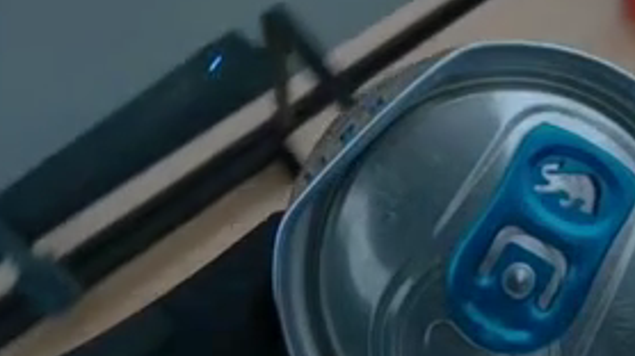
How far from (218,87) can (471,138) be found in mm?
800

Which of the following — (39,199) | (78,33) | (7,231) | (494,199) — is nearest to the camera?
(494,199)

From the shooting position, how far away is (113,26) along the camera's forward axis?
1451 millimetres

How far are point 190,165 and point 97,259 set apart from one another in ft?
0.236

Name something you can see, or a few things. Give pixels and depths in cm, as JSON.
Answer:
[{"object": "can", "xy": [505, 270], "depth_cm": 7.8}]

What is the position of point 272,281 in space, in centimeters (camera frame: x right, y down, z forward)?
(-0.4, 1.1, 8.3)

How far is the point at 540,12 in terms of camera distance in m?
0.455

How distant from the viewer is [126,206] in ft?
1.464

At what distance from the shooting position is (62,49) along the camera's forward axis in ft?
4.703

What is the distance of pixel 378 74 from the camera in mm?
459

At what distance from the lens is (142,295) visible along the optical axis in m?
0.442

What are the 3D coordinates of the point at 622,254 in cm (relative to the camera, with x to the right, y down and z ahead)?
(3.3, 0.9, 7.8)

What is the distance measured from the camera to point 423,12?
0.486 meters

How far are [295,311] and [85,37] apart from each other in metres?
1.449

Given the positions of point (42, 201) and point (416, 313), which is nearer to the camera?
point (416, 313)

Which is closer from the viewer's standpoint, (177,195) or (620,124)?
(620,124)

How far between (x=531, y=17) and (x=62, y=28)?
3.850ft

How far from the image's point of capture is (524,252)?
0.078m
